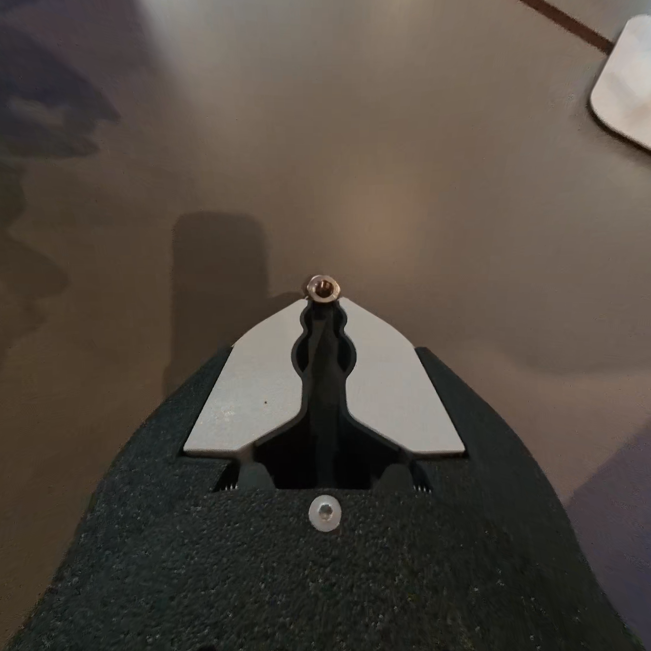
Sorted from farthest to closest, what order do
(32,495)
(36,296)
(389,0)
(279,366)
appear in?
(389,0), (36,296), (32,495), (279,366)

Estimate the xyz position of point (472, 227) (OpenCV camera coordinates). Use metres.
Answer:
(0.094, -0.063, 0.174)

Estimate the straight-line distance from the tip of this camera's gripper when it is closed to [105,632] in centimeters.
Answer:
12.1

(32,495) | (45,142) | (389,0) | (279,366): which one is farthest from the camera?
(389,0)

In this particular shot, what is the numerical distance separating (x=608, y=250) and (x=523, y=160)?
0.269 ft

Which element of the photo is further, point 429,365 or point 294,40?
point 294,40

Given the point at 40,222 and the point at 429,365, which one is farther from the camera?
the point at 40,222

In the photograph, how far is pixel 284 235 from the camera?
16.1 centimetres

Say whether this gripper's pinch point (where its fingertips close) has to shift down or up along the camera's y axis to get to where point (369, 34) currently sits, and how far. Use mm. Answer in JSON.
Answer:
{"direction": "up", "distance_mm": 221}

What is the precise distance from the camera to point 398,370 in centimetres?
8.4

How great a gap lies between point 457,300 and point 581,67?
0.828ft

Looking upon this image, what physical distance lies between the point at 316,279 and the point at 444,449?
105 mm

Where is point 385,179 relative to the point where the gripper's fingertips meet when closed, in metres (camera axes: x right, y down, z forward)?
(0.040, -0.085, 0.036)

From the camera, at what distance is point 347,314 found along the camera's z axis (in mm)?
112

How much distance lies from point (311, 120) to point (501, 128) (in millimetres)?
139

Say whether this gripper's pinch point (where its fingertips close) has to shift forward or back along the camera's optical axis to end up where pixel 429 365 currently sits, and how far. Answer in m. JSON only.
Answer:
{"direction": "back", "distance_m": 0.057}

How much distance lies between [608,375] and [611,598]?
10.4 centimetres

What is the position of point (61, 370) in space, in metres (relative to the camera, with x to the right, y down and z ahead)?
(-0.126, 0.022, 0.130)

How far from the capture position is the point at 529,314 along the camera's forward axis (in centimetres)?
16.0

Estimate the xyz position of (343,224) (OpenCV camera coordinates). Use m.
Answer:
(0.011, -0.062, 0.166)

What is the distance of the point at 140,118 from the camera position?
175 millimetres

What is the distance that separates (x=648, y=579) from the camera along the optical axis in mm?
126

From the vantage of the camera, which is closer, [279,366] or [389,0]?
[279,366]

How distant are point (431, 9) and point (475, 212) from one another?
0.667 ft

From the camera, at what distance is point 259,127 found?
0.182 metres

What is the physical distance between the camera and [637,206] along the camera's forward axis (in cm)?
19.0

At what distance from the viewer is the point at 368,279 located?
6.20 inches
